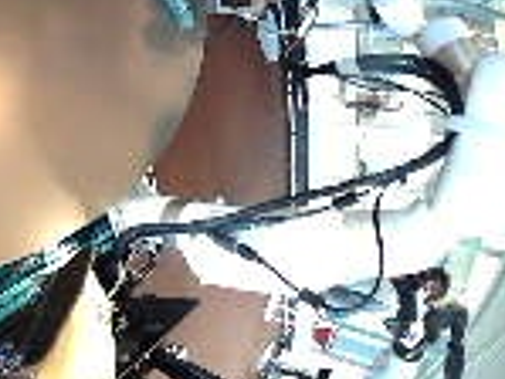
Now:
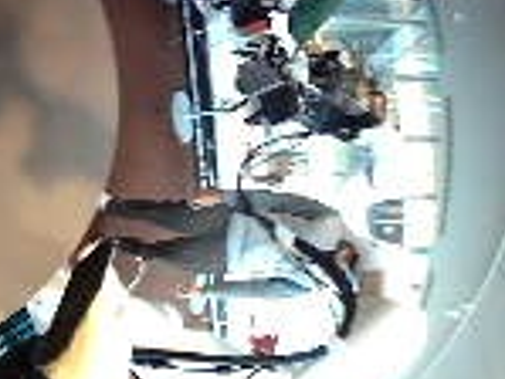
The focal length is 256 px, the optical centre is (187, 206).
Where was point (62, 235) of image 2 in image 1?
[147, 136]
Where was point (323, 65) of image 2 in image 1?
moved
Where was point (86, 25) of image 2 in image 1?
out of view
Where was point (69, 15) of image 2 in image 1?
out of view
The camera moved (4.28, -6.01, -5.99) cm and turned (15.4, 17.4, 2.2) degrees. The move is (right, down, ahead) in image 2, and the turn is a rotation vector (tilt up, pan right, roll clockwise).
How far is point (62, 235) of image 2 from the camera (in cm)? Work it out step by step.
Match in image 1: (147, 136)
Lens distortion: too large to triangulate
Estimated depth ≈ 49.0 cm
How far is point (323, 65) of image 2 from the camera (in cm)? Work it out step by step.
Match in image 1: it moved, so can't triangulate
Estimated depth ≈ 27.1 cm
